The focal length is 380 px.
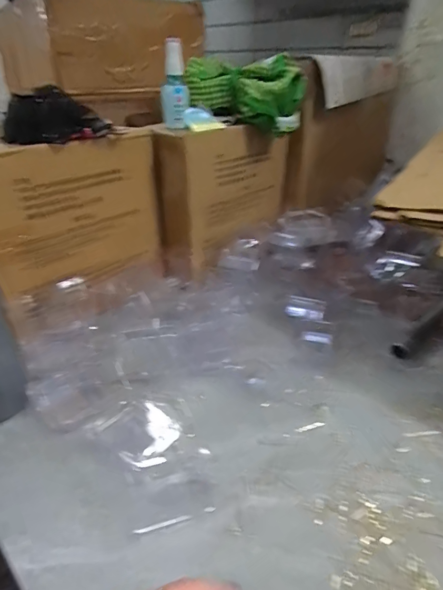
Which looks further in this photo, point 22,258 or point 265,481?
point 22,258

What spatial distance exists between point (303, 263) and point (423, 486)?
1.402 ft

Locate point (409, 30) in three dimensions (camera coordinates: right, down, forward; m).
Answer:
(0.423, -0.595, 0.860)

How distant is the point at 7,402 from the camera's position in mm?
459

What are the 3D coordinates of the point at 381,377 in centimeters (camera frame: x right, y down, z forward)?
(21.8, 11.2, 52.1)

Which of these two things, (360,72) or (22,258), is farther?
(360,72)

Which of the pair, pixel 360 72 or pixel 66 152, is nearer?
pixel 66 152

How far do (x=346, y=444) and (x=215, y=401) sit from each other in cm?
16.0

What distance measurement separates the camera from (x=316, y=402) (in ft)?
1.563

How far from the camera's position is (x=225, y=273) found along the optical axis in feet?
2.063

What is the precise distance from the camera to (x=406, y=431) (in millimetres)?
442

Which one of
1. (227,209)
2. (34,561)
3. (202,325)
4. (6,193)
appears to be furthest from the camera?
(227,209)

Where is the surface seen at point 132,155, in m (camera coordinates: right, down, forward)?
(-0.136, -0.214, 0.587)

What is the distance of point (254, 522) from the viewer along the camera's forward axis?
34.9 cm

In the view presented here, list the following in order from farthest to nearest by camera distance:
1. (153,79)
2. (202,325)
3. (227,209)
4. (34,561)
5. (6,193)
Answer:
(153,79) → (227,209) → (202,325) → (6,193) → (34,561)

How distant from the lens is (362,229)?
0.797m

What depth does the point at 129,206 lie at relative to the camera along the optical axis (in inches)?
24.57

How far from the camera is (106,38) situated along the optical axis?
720 mm

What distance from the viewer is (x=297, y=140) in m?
0.754

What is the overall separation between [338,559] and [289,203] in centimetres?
65.0

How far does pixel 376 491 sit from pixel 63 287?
48.1cm

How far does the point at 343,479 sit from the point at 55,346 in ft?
1.307

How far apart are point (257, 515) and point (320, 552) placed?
6.1 centimetres
